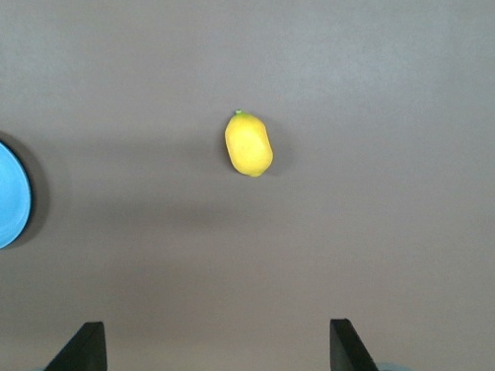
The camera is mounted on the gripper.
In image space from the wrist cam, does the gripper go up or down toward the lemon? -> Up
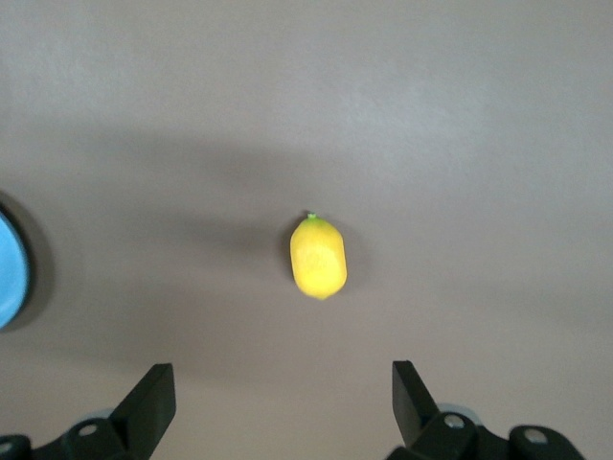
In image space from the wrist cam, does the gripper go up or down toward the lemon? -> Up
